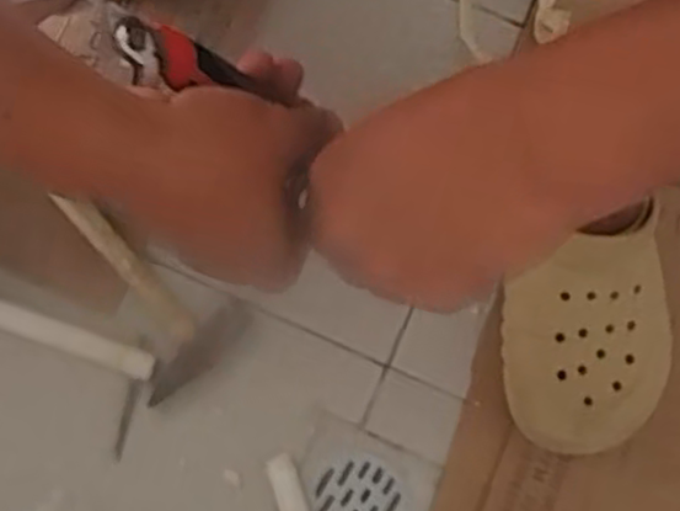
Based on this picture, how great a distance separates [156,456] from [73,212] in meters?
0.193

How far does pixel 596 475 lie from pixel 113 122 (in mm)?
520

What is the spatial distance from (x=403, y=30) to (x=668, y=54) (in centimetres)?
48.9

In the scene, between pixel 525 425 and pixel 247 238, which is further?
pixel 525 425

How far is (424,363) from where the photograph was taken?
68.5cm

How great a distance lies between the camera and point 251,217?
0.327 metres

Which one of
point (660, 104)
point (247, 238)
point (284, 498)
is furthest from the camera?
point (284, 498)

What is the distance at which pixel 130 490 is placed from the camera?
634mm

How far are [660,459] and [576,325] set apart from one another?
0.444 ft

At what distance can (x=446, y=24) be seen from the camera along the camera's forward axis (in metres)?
0.729

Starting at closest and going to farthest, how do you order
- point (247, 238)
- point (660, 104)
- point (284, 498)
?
1. point (660, 104)
2. point (247, 238)
3. point (284, 498)

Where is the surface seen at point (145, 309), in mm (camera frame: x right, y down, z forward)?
(-147, 41, 644)

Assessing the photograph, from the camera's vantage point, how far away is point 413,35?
72.8 cm

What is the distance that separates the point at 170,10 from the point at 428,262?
457 mm

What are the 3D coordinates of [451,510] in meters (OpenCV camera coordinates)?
(0.078, 0.186, 0.673)

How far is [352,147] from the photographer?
328 millimetres

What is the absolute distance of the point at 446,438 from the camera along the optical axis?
26.80 inches

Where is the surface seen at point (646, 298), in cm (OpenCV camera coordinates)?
(21.1, 2.8, 65.5)

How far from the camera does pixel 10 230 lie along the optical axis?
0.644m

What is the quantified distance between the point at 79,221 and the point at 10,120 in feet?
1.262

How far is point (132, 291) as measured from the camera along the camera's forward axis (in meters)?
0.646
